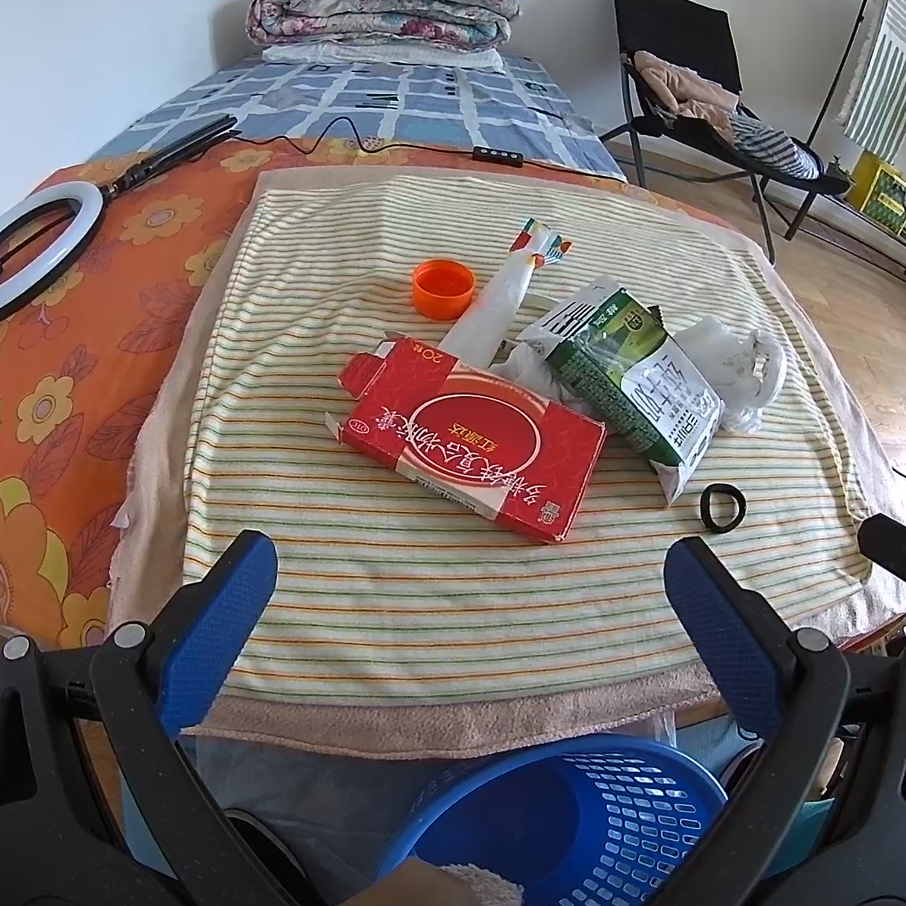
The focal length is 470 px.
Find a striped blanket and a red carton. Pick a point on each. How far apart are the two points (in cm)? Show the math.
Striped blanket: at (407, 598), depth ≈ 22.3 cm
Red carton: at (486, 444), depth ≈ 25.5 cm
Gap in the image plane ≈ 8.7 cm
Depth gap = 25.5 − 22.3 = 3.2 cm
Straight-line distance = √(gap in the image plane² + depth gap²) = √(8.7² + 3.2²) = 9.3 cm
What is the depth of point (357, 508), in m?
0.243
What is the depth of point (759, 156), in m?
0.860
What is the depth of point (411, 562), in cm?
23.4
